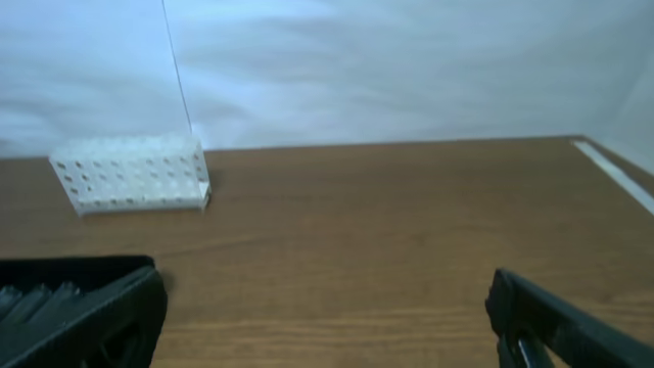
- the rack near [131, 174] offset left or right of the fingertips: 11.1 inches left
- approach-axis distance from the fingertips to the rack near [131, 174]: 11.6 inches
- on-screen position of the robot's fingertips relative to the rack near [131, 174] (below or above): below
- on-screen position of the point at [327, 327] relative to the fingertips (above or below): below
